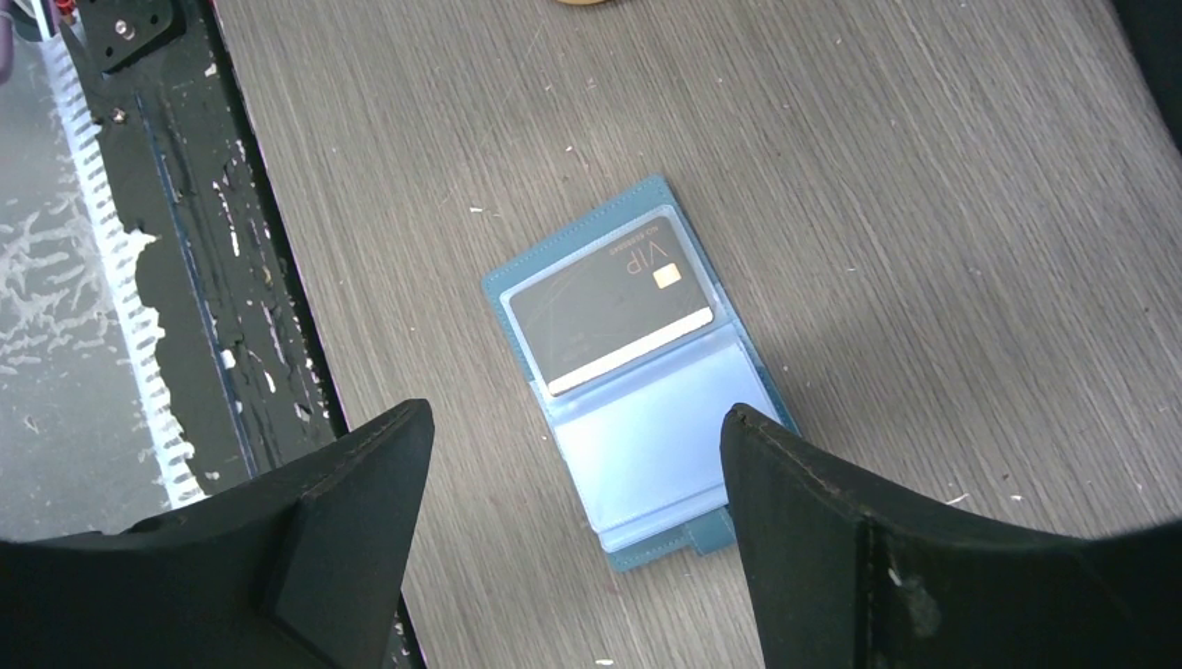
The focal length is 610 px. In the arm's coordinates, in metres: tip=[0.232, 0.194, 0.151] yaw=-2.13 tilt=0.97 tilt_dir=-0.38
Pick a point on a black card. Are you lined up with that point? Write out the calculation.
Black card: pixel (622, 303)
Spot straight below the gripper: (648, 402)
Offset right in the image ≈ -0.011 m
Offset up in the image ≈ 0.045 m
Image right, in the arm's axes = (cos(yaw), sin(yaw)) = (cos(-2.13), sin(-2.13)) = (-0.531, -0.848)
Image up, in the arm's axes = (-sin(yaw), cos(yaw)) = (0.848, -0.531)
Move = offset right × image right + offset up × image up = -0.011 × (-0.531, -0.848) + 0.045 × (0.848, -0.531) = (0.044, -0.015) m
Target = tip + move = (0.232, 0.194) + (0.044, -0.015) = (0.276, 0.179) m
Length of the move = √(0.044² + (-0.015)²) = 0.046 m
Lined up (within 0.02 m)? 0.046 ≥ 0.02, so no
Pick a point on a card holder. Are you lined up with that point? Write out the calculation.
Card holder: pixel (629, 342)
Spot straight below the gripper: (648, 402)
Offset right in the image ≈ -0.009 m
Offset up in the image ≈ 0.027 m
Image right, in the arm's axes = (cos(yaw), sin(yaw)) = (cos(-2.13), sin(-2.13)) = (-0.531, -0.848)
Image up, in the arm's axes = (-sin(yaw), cos(yaw)) = (0.848, -0.531)
Move = offset right × image right + offset up × image up = -0.009 × (-0.531, -0.848) + 0.027 × (0.848, -0.531) = (0.028, -0.007) m
Target = tip + move = (0.232, 0.194) + (0.028, -0.007) = (0.260, 0.187) m
Length of the move = √(0.028² + (-0.007)²) = 0.029 m
Lined up (within 0.02 m)? 0.029 ≥ 0.02, so no
